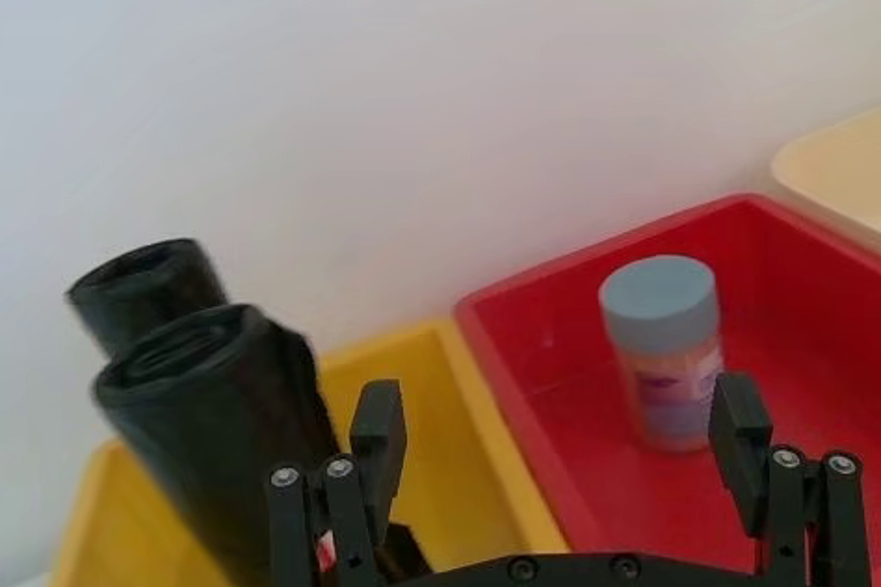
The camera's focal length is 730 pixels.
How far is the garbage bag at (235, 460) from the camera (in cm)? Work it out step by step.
True size ≈ 4.8 cm
Opposite edges: (177, 504), (321, 398)
Size in pixels = √((321 - 177)² + (504 - 398)²) = 179 px
Depth = focal length · true size / size in pixels = 730 · 4.8 / 179 = 19.6 cm
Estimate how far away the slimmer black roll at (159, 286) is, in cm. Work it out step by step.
True size ≈ 4.7 cm
Opposite edges: (84, 323), (211, 261)
Size in pixels = √((211 - 84)² + (323 - 261)²) = 141 px
Depth = focal length · true size / size in pixels = 730 · 4.7 / 141 = 24.3 cm
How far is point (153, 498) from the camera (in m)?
0.353
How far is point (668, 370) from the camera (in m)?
0.314
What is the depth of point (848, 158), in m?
0.447
